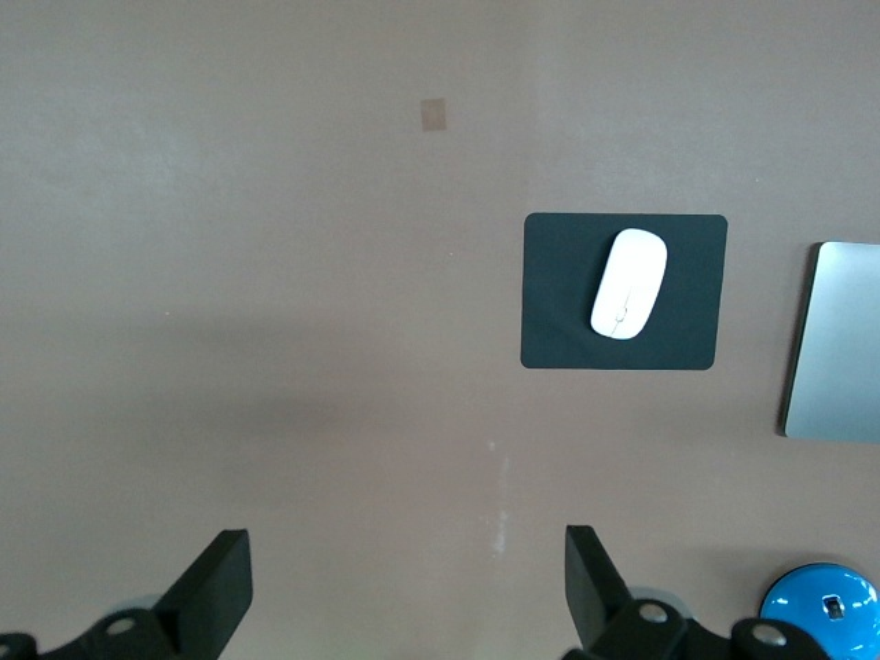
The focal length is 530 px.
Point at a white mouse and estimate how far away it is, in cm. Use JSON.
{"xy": [637, 260], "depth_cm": 52.8}
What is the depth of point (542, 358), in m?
0.570
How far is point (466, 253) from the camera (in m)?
0.551
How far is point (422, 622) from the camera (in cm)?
63.1
